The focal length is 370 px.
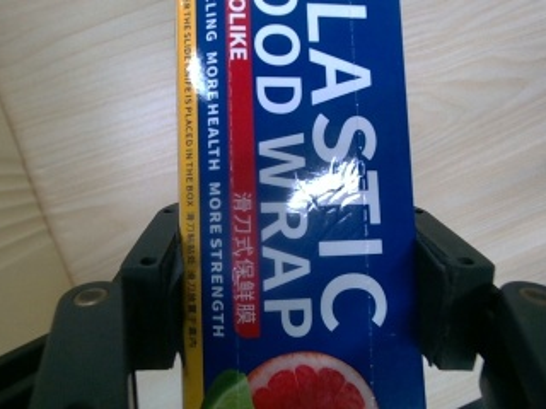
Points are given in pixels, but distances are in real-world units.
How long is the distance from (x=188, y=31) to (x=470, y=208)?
278mm

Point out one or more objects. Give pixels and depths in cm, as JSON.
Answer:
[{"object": "plastic wrap box", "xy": [318, 171], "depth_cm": 8.8}]

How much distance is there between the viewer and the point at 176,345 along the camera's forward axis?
7.9 centimetres

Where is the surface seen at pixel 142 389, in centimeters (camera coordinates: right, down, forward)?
(-9.3, 13.2, 25.6)

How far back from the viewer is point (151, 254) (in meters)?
0.075

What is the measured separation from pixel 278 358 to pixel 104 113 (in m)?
0.210

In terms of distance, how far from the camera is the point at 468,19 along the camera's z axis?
0.922 ft

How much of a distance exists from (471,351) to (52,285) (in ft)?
0.704

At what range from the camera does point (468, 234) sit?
0.989 ft

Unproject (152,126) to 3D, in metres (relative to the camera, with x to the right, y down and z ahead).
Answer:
(-0.080, -0.052, 0.241)

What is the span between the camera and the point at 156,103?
240 millimetres

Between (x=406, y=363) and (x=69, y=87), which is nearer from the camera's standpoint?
(x=406, y=363)

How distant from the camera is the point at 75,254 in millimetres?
239

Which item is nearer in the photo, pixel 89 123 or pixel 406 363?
pixel 406 363

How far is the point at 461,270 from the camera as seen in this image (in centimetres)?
7.5

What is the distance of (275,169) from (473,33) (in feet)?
0.898

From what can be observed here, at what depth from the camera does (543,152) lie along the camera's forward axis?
309 millimetres

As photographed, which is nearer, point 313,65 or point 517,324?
point 517,324
